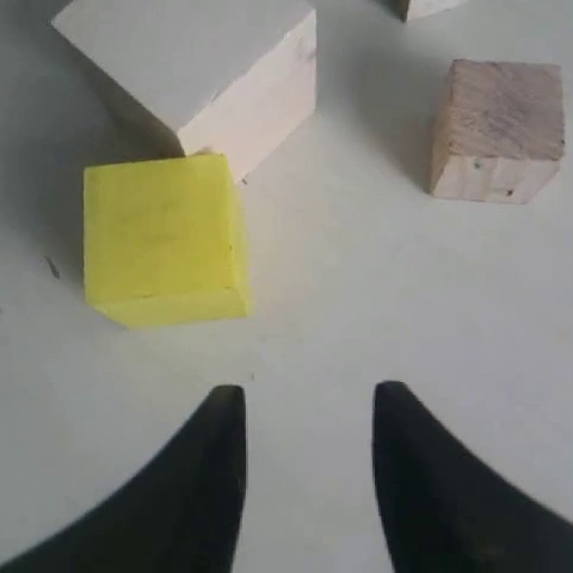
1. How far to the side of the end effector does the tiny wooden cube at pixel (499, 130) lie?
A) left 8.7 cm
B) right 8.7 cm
B)
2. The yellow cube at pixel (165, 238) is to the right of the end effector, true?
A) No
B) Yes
A)
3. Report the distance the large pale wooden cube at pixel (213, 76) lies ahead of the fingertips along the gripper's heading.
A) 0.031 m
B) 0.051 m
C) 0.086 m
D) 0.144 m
D)
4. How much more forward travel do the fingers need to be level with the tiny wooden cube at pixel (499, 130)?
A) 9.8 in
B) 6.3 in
B)
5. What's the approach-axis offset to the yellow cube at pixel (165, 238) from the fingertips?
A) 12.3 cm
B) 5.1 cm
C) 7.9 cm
A)
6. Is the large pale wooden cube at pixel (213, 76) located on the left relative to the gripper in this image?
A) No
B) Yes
B)
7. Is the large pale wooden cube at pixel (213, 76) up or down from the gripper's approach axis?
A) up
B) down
A)
